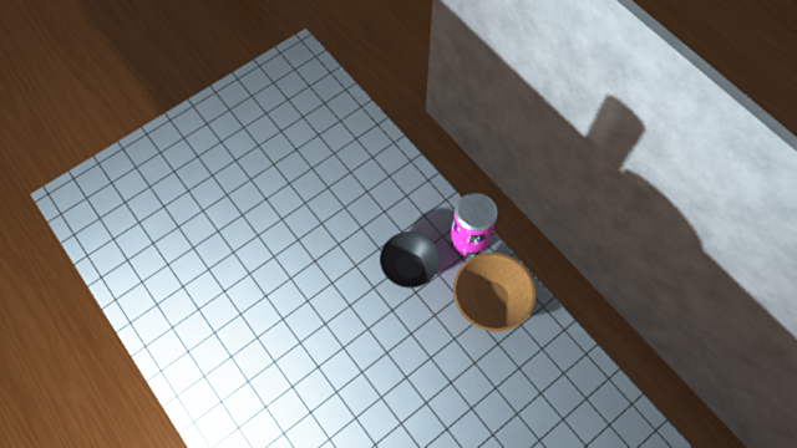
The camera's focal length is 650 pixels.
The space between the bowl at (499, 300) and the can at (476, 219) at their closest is 0.9 cm.
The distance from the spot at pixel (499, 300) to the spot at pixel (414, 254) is 16.5 cm.
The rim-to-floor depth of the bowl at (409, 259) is 3.1 cm.
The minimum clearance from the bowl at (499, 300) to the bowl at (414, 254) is 3.1 cm.
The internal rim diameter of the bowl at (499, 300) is 12.5 cm.
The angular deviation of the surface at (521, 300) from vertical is 49 degrees.
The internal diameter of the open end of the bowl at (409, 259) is 9.8 cm.
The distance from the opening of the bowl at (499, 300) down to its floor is 3.2 cm.
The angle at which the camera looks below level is 66 degrees.
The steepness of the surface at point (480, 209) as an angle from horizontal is 0 degrees.
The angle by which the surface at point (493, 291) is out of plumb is 90 degrees.
